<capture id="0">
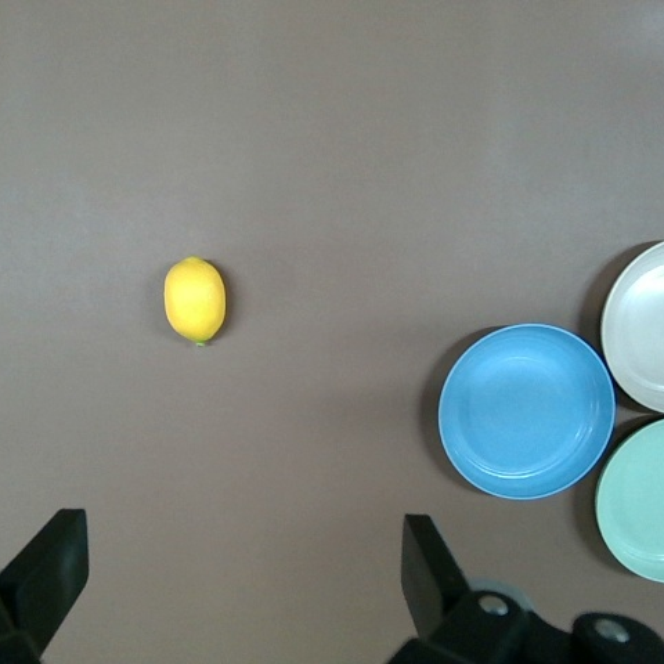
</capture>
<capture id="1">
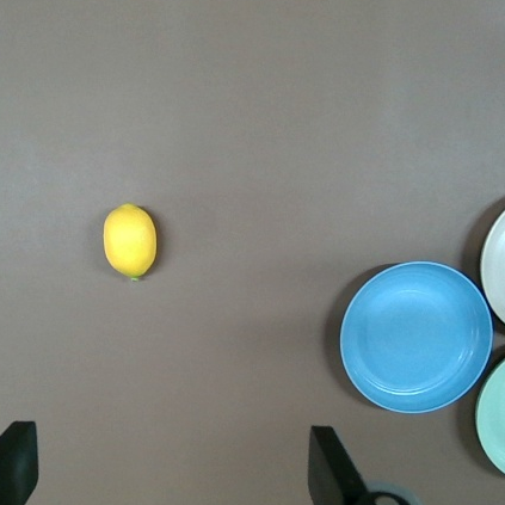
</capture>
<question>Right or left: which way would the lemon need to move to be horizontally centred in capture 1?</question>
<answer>right</answer>
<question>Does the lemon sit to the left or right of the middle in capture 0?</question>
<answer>left</answer>
